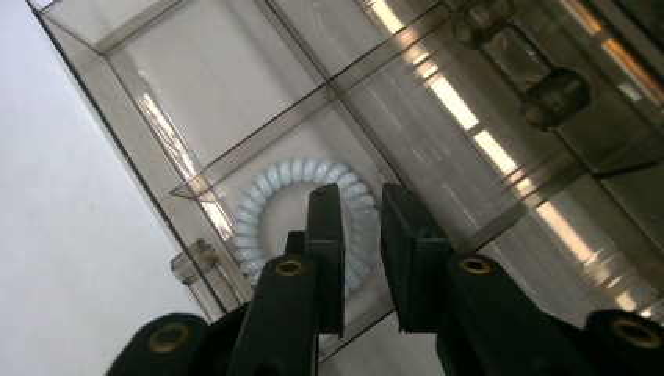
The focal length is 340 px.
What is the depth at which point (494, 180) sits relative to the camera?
0.127m

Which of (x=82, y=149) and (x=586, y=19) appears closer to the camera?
(x=586, y=19)

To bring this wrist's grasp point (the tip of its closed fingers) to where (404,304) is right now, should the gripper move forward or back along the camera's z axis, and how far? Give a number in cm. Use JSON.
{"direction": "back", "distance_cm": 3.7}

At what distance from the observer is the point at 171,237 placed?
12.8 cm

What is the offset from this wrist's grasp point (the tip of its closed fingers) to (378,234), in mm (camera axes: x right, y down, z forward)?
(6, 6, -6)

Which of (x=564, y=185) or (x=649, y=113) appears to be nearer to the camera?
(x=649, y=113)

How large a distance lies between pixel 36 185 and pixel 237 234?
83mm

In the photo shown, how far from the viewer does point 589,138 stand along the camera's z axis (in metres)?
0.082

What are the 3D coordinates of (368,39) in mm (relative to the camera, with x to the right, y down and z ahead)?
(15, -59, 135)

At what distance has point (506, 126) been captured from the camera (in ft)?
0.423

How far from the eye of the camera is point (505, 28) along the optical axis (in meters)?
0.078

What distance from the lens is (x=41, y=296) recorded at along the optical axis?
0.127m

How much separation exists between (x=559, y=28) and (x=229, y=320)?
0.293 ft

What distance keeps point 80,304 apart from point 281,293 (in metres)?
0.109

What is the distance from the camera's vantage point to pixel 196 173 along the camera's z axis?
13.1cm

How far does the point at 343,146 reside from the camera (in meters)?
0.130

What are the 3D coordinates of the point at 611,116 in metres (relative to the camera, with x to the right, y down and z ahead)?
(0.061, -0.016, 0.073)

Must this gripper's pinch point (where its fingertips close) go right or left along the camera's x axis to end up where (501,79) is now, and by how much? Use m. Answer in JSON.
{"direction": "right", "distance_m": 0.032}

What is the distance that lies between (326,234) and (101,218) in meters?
0.103

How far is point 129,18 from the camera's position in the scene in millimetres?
139

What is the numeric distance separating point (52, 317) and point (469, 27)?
0.548 feet

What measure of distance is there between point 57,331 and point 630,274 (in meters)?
0.210

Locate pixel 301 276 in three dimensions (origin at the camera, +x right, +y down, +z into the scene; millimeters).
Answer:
(-6, 17, 66)

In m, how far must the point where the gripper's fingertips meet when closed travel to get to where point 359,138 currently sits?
0.033
